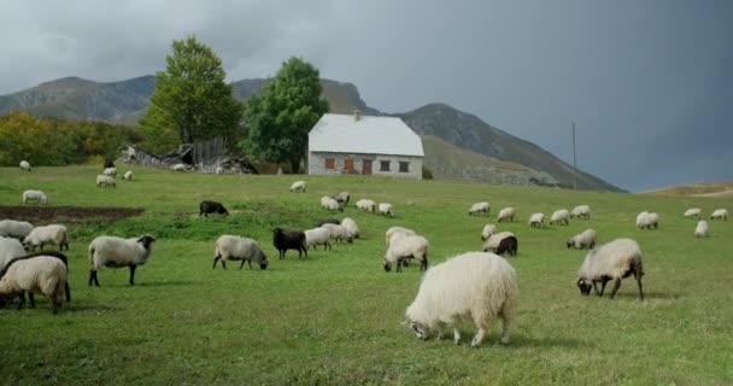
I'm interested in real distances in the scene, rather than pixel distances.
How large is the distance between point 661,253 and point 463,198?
23.5 m

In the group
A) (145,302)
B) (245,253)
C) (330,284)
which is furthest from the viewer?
(245,253)

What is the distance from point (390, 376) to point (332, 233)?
2318 centimetres

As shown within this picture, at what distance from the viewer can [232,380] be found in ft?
29.5

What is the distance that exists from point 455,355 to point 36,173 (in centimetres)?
5728

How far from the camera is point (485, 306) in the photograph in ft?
35.1

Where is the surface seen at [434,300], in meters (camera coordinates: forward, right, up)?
(11.30, 1.20, -1.90)

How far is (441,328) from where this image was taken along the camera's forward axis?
11.6 metres

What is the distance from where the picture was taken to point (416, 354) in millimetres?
10336

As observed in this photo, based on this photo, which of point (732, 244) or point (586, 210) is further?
point (586, 210)

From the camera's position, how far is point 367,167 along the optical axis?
73.9 m

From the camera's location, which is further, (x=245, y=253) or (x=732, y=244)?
(x=732, y=244)

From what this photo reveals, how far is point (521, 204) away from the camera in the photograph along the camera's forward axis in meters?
50.0

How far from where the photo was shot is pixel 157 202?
139 feet

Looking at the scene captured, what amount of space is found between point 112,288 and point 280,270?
6.67 meters

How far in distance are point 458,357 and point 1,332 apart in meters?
8.29

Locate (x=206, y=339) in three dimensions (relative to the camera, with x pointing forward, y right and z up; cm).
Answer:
(1140, -283, -260)

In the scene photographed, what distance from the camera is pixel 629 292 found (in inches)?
706

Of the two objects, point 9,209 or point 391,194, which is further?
point 391,194

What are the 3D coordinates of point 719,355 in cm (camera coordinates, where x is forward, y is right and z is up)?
(1018, 559, -257)

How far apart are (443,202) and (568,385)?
3940cm

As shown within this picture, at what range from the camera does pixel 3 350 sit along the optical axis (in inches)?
408

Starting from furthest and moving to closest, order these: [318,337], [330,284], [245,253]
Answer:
[245,253] → [330,284] → [318,337]
